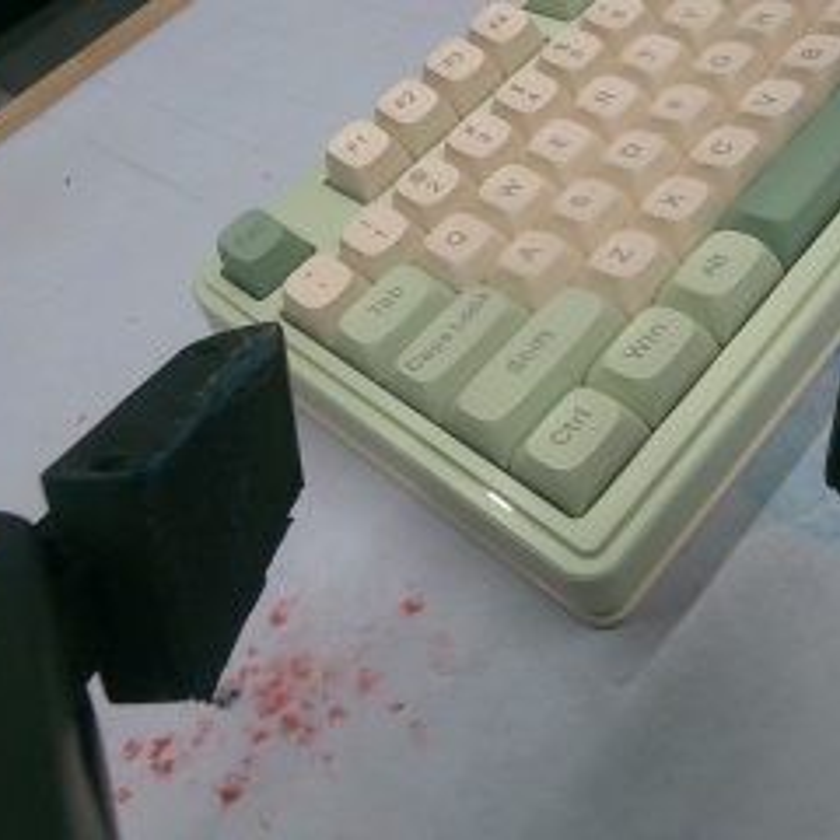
The real width of the Ctrl key at (589, 435) is roughly 2.1 cm.
Looking at the keyboard at (568, 264) and the Ctrl key at (589, 435), what sits nearer the lens is the Ctrl key.
